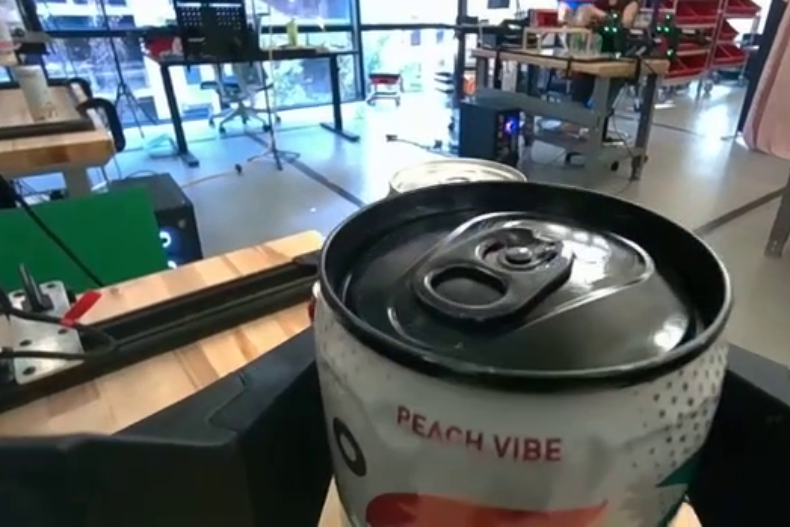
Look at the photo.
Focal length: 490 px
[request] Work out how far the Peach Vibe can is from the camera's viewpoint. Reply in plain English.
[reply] Roughly 6.2 cm from the viewpoint.
